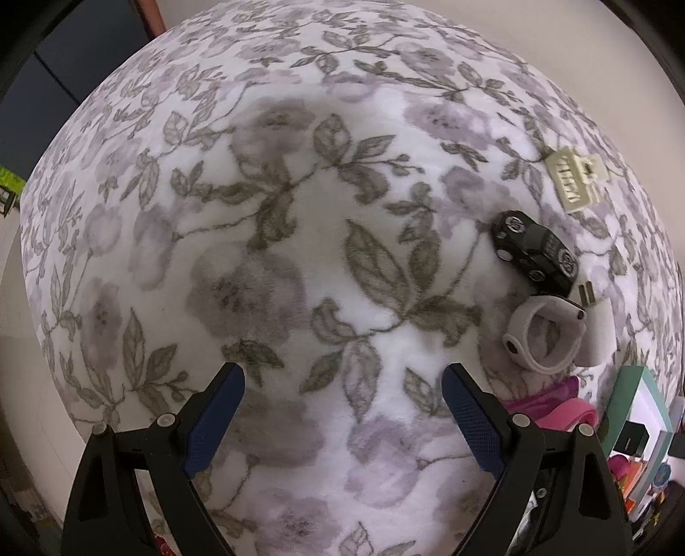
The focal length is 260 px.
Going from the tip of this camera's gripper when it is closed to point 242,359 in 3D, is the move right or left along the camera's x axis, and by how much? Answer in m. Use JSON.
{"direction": "left", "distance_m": 0.054}

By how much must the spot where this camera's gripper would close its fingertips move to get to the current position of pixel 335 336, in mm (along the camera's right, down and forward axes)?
(-3, -12, 7)

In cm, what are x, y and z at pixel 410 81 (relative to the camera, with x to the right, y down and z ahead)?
(6.1, -18.9, 17.1)

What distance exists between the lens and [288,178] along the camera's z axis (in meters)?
0.152

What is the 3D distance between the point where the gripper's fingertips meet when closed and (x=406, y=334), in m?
0.038

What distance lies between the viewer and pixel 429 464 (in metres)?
0.126

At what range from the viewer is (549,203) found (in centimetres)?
15.2

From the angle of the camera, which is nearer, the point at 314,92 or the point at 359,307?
the point at 359,307

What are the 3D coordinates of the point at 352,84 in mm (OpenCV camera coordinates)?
(9, -160, 154)

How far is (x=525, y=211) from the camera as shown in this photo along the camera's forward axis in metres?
0.151

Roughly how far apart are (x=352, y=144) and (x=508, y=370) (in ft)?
0.583

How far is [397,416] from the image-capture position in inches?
5.17

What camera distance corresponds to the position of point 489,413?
0.072 meters

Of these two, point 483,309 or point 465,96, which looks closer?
point 483,309

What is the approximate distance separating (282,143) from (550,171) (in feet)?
0.723

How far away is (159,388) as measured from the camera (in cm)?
13.1

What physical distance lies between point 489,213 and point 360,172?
9.0 centimetres

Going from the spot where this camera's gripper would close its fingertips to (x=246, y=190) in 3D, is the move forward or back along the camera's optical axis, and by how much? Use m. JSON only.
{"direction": "forward", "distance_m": 0.020}

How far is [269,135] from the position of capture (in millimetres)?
157

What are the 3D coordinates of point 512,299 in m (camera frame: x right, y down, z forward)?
(0.108, 0.004, 0.141)

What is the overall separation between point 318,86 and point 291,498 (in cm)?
29.5

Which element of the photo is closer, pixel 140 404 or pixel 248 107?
pixel 140 404

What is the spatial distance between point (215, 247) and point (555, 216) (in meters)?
0.249

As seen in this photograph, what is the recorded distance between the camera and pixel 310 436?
129mm

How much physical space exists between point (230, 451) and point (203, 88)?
30.5 centimetres
